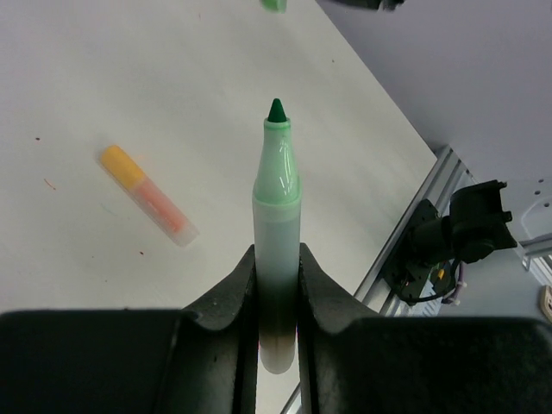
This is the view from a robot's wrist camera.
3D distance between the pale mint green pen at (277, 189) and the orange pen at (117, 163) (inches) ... 11
